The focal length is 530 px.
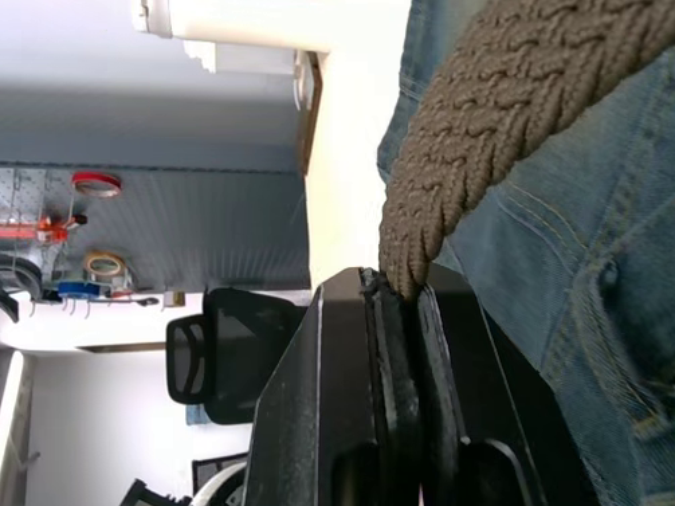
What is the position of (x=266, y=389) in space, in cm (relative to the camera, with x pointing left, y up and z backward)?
(0.9, -1.7, -6.7)

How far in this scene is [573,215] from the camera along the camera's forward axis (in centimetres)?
18.9

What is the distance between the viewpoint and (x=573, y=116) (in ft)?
0.204

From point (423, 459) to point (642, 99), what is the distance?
0.459 feet

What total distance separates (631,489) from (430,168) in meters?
0.137

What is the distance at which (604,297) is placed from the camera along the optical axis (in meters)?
0.167

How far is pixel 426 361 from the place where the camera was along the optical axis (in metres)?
0.067

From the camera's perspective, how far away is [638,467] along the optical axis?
0.148 meters

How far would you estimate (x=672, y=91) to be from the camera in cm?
14.0

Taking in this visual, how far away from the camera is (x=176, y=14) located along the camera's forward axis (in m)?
0.566

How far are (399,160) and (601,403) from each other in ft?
0.434

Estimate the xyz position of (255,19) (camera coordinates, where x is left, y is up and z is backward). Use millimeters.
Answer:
(89, 256, -586)

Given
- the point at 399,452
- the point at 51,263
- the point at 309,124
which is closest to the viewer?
the point at 399,452

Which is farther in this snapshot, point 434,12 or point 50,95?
point 50,95

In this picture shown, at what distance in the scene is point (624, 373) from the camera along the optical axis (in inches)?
6.02

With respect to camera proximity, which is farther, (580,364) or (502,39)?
(580,364)

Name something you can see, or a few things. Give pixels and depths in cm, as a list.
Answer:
- woven strap (540, 53): 6.3 cm

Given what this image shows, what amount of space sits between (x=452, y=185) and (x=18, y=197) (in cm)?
120.8
